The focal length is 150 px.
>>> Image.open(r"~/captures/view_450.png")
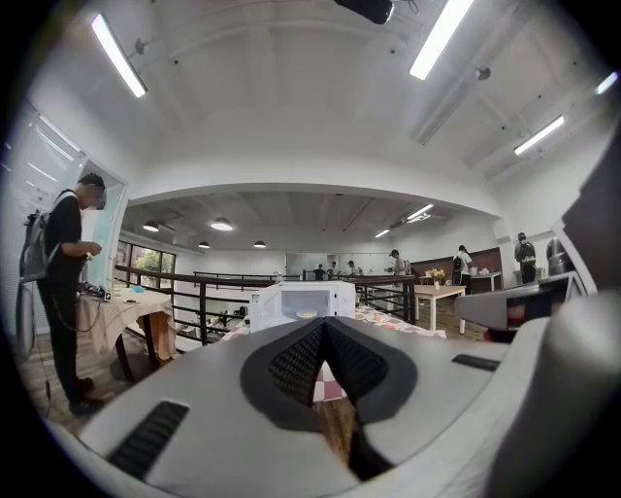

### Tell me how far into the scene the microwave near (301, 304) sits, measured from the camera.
0.84 m

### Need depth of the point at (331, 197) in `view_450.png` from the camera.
3.54 m

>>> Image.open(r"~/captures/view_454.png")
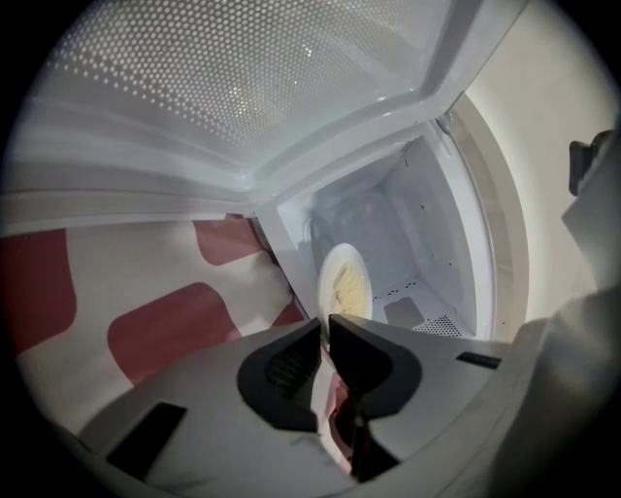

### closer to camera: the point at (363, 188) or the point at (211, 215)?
The point at (211, 215)

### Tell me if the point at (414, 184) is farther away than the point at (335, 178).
Yes

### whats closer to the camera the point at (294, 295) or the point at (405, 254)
The point at (294, 295)

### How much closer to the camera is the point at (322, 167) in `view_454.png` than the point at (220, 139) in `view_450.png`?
1.49 m

